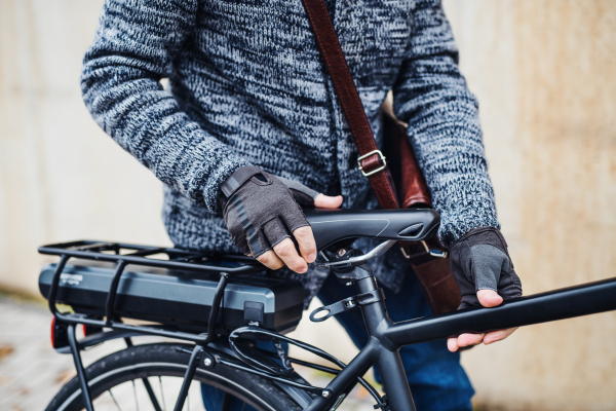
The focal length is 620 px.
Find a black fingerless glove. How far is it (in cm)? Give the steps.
Location: (262, 209)
Opposite edges: (223, 212), (313, 203)
Apparent size = sqrt((313 - 223)**2 + (212 - 203)**2) = 90 px
True size ~ 10.5 cm
Distance from the camera = focal length * true size / apparent size = 620 * 10.5 / 90 = 72.3 cm
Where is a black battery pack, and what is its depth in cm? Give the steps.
Location: (177, 296)
Opposite edges: (39, 282), (302, 308)
Apparent size = sqrt((302 - 39)**2 + (308 - 282)**2) = 264 px
True size ~ 35.0 cm
Distance from the camera = focal length * true size / apparent size = 620 * 35.0 / 264 = 82.2 cm
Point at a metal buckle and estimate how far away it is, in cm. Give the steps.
Location: (427, 252)
Opposite edges: (400, 250), (447, 252)
Apparent size = sqrt((447 - 400)**2 + (252 - 250)**2) = 47 px
True size ~ 6.5 cm
Distance from the camera = focal length * true size / apparent size = 620 * 6.5 / 47 = 85.7 cm
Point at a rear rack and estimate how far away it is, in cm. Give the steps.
Location: (149, 253)
Opposite edges: (40, 247), (262, 267)
Apparent size = sqrt((262 - 40)**2 + (267 - 247)**2) = 223 px
True size ~ 31.8 cm
Distance from the camera = focal length * true size / apparent size = 620 * 31.8 / 223 = 88.4 cm
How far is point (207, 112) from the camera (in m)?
0.852
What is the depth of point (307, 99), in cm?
83.9
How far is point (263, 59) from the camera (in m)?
0.822
